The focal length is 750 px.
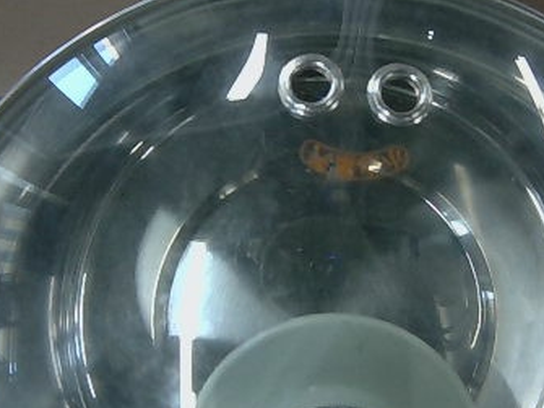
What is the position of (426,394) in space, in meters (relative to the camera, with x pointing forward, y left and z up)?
(0.162, -0.033, -0.041)

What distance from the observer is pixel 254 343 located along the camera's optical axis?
170mm

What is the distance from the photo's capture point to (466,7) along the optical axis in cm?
19.1

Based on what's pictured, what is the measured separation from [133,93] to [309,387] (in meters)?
0.10

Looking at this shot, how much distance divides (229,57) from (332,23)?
30mm

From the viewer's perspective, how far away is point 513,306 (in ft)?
0.81

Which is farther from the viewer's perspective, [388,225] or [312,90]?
[388,225]

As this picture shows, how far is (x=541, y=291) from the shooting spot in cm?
23.9

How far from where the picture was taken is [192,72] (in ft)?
0.68

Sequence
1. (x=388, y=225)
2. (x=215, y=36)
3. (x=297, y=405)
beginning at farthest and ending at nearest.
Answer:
1. (x=388, y=225)
2. (x=215, y=36)
3. (x=297, y=405)

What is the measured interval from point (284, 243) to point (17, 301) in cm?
8.4

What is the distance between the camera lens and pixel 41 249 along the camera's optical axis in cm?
22.3

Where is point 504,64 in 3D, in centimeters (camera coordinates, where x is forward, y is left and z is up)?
(19.8, -6.2, 3.8)

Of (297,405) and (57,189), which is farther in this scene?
(57,189)

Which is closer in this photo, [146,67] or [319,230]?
[146,67]

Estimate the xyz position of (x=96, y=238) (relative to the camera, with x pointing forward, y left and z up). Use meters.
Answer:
(0.234, 0.053, -0.010)

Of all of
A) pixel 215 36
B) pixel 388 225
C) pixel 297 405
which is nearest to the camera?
pixel 297 405

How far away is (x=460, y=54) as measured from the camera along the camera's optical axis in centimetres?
20.1

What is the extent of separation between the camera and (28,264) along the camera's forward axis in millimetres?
221

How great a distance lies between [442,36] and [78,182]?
4.35 inches

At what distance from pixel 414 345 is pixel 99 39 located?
109 mm

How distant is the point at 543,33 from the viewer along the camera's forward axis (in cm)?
18.8
